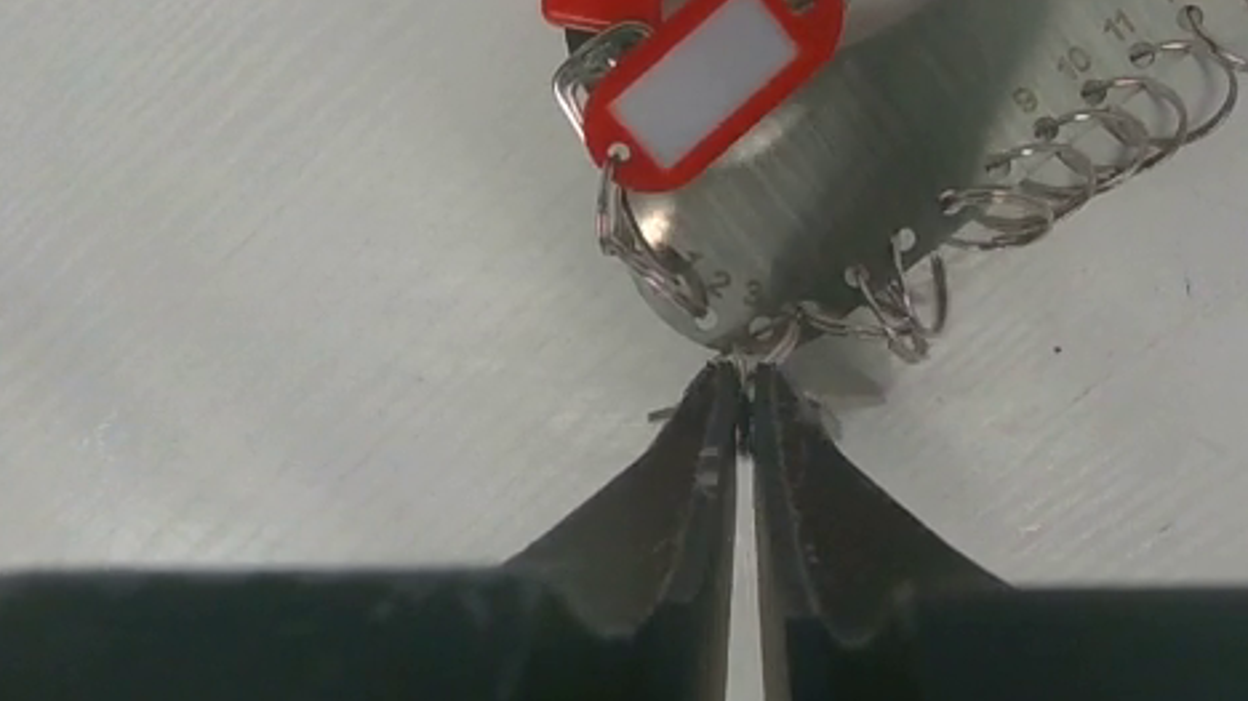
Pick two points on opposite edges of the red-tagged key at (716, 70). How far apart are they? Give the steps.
Real size ≈ 2.2 cm
Opposite edges: (672, 19), (759, 119)
Size in the image = sqrt((759 - 672)^2 + (119 - 19)^2) = 133 px
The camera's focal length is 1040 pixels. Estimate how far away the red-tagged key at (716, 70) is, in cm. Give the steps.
Distance = focal length * real size / size in the image = 1040 * 2.2 / 133 = 17.2 cm
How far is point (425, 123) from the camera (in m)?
0.189
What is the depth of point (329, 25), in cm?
18.5
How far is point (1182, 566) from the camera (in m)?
0.206
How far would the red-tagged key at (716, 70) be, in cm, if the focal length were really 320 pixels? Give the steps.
Distance = focal length * real size / size in the image = 320 * 2.2 / 133 = 5.3 cm
